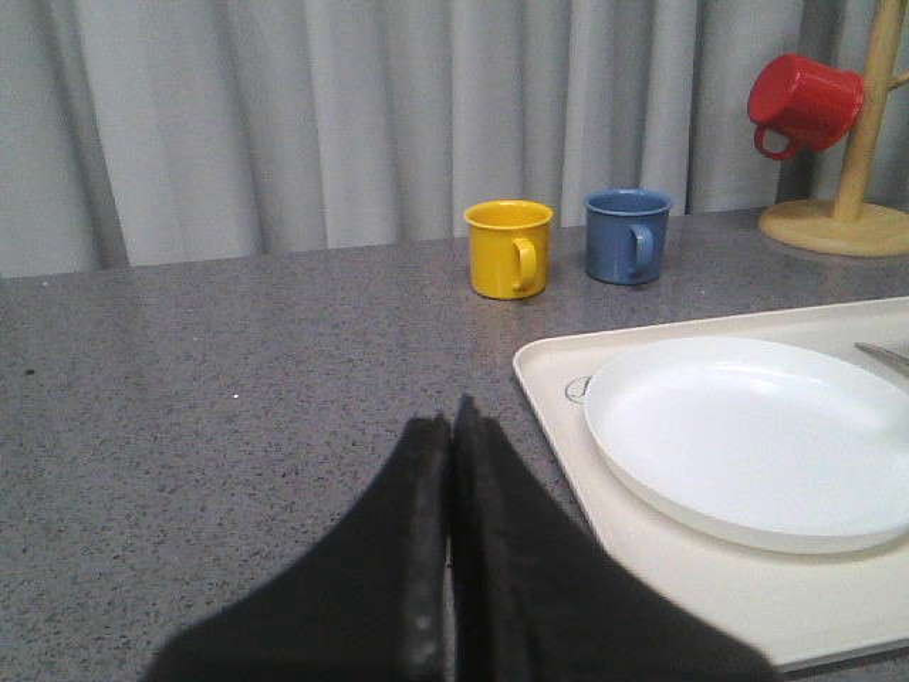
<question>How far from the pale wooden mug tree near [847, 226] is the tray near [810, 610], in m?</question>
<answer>My estimate is 0.507 meters.</answer>
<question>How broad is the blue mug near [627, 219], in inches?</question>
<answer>Just about 2.5 inches.</answer>
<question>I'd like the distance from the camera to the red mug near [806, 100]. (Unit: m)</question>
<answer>Close to 0.615 meters.</answer>
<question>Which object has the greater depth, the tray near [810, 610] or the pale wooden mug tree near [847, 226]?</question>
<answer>The pale wooden mug tree.</answer>
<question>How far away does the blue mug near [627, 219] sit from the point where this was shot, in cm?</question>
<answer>Around 58.1 centimeters.</answer>
